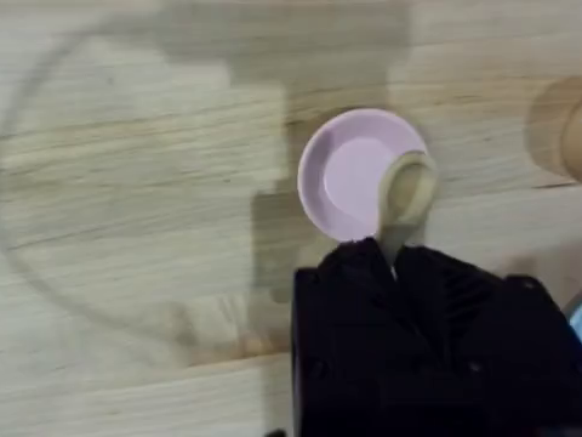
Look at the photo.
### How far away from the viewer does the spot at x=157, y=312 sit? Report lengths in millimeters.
271 mm

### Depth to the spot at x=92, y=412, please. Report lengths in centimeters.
28.1 cm

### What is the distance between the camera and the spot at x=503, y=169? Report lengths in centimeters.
27.8 cm

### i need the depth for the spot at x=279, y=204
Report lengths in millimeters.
265 mm

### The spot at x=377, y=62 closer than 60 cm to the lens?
yes

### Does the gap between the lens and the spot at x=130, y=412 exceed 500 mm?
no

